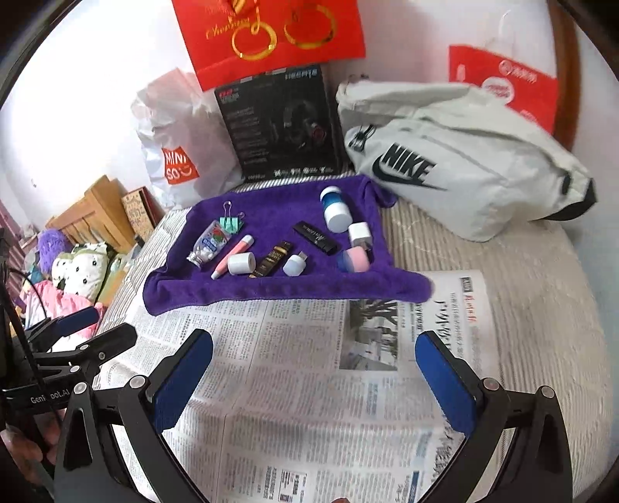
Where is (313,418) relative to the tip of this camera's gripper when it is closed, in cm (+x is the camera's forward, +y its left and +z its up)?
(6.3, 0.3, -11.2)

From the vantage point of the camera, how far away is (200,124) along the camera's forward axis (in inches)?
14.43

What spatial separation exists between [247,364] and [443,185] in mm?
331

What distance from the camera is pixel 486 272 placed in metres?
0.260

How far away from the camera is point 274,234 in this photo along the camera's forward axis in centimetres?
37.1

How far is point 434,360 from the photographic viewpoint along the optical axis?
0.085 metres

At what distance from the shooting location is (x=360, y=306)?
26.8cm

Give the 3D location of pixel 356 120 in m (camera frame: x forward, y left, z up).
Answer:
(0.361, -0.073, 0.249)

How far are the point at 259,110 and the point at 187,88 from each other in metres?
0.169

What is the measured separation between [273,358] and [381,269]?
0.153m

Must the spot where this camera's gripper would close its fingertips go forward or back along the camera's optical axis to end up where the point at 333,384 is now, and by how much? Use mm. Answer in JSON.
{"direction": "forward", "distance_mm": 86}

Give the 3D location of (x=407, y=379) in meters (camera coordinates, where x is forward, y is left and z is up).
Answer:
(0.202, -0.092, -0.115)

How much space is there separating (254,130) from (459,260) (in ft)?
1.390

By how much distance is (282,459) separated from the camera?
0.546ft

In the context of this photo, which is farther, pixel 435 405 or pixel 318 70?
pixel 318 70

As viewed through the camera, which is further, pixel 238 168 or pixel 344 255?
pixel 238 168

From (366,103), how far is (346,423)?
1.356ft

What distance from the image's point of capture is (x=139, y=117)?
27.9 centimetres

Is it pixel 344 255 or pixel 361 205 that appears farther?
pixel 361 205

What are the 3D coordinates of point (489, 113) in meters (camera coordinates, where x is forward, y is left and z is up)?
(0.196, -0.224, 0.190)

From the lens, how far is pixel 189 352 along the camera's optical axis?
0.085 metres

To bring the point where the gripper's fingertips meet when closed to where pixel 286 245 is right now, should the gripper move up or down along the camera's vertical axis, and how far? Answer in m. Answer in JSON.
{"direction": "up", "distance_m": 0.061}

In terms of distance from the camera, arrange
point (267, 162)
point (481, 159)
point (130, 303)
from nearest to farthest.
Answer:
point (481, 159) < point (130, 303) < point (267, 162)

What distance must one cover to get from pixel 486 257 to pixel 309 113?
37.4 centimetres

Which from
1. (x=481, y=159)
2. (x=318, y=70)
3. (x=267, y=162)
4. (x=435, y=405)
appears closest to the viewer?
(x=435, y=405)

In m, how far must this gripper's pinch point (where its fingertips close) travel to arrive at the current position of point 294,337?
0.140

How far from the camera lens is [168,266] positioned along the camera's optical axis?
0.325 meters
